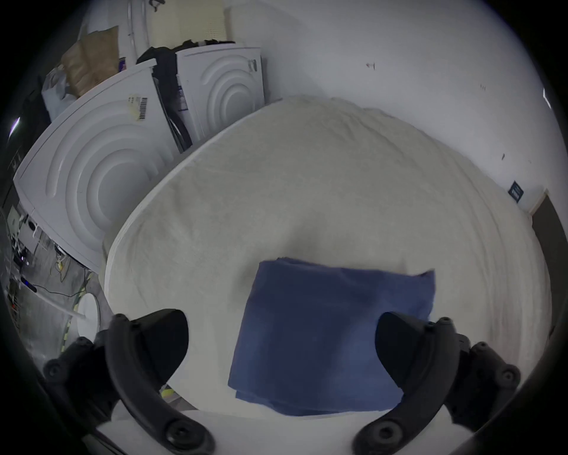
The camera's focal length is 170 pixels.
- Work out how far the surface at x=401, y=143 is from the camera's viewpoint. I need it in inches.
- 17.0 in
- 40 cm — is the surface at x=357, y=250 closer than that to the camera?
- Yes
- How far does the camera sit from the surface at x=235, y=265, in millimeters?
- 226 mm
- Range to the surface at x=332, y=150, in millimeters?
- 375 mm
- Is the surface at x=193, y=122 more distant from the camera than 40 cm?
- Yes
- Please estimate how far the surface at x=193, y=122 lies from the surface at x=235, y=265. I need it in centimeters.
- 63.2 cm
